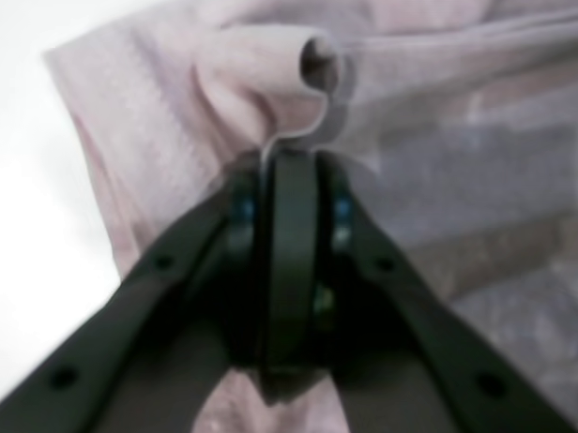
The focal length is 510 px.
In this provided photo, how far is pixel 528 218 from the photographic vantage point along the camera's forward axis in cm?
15.3

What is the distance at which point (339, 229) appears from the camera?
0.095 meters

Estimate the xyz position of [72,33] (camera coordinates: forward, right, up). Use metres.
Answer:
(0.160, -0.068, 0.058)

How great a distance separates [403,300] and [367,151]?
0.077m

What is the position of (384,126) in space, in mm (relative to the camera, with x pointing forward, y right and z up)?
(148, 28, 26)

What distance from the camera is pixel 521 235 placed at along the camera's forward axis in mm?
156

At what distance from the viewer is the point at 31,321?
184mm

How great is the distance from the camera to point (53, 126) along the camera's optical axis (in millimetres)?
167

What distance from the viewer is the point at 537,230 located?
0.156m

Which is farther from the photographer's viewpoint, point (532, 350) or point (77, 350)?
point (532, 350)

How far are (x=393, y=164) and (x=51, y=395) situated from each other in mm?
113

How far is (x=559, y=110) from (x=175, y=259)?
124mm

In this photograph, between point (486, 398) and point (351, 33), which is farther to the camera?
point (351, 33)

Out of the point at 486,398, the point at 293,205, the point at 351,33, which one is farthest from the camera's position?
the point at 351,33

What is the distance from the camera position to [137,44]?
145 millimetres

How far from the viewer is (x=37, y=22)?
160 mm

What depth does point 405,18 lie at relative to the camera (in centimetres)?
14.3

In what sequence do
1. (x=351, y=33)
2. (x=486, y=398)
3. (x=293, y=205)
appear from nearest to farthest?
(x=486, y=398) < (x=293, y=205) < (x=351, y=33)

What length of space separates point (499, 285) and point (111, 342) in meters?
0.130

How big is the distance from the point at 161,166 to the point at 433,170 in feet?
0.261

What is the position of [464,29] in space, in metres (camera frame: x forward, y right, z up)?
(0.143, 0.050, 0.053)

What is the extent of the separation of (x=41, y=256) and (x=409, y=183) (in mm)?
127
